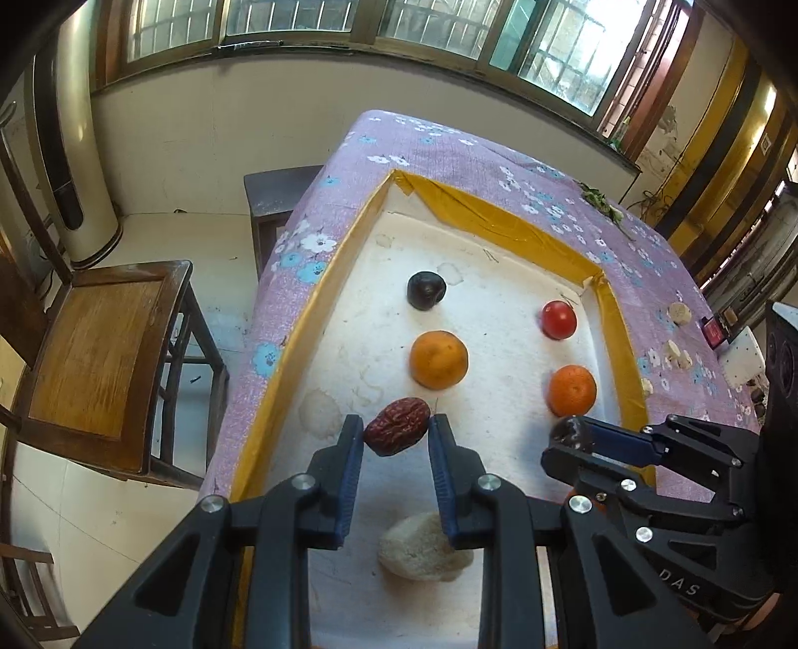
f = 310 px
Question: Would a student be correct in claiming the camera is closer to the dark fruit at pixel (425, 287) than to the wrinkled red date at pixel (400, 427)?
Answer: no

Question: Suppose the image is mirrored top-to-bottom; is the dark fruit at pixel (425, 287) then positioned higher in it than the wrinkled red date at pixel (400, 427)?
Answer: no

